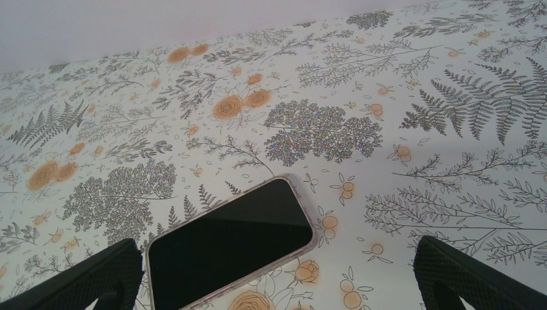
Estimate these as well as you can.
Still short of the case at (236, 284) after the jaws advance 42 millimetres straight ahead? Yes
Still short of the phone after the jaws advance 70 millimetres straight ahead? Yes
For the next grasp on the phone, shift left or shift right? Left
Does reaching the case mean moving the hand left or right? Left
